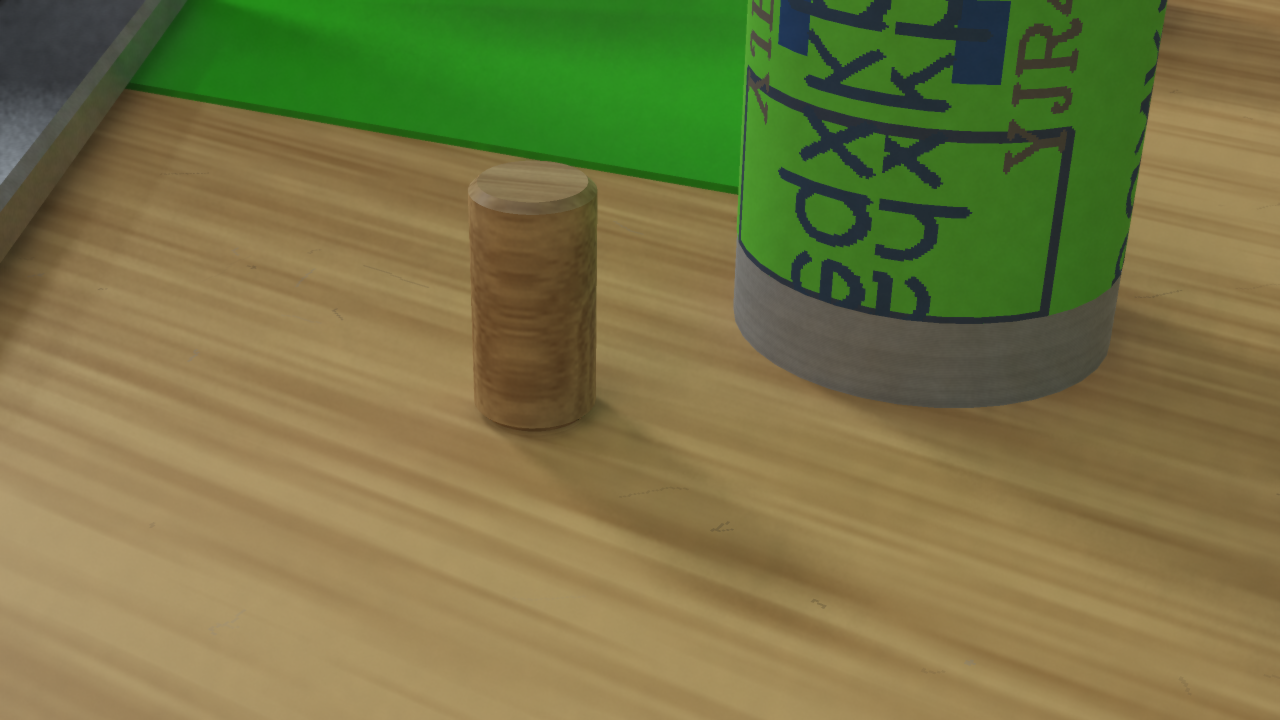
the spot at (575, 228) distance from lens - 24.8 cm.
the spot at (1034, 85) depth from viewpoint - 24.8 cm.
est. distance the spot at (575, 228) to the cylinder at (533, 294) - 1.2 cm.
